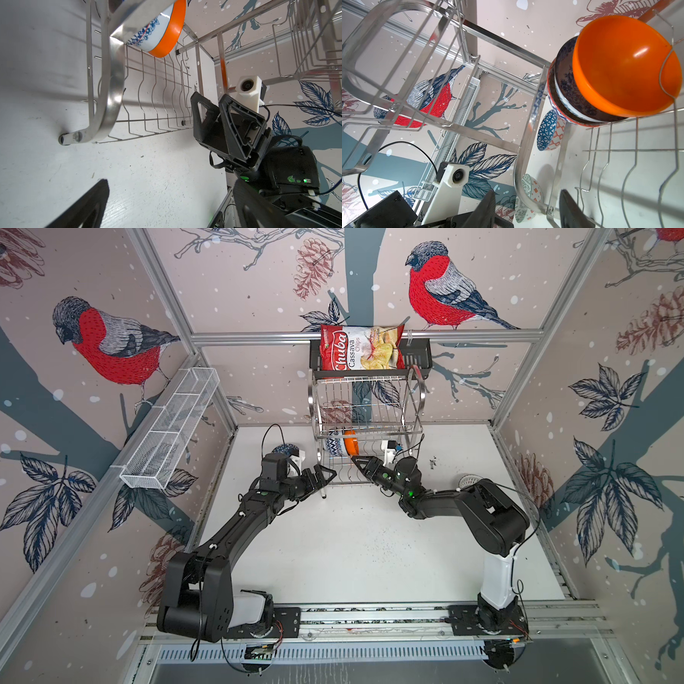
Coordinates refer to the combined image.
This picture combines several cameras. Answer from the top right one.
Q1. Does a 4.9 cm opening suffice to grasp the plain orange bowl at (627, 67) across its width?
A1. No

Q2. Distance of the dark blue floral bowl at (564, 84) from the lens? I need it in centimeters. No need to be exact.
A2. 16

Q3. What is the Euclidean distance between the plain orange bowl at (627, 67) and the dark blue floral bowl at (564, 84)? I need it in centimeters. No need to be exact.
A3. 8

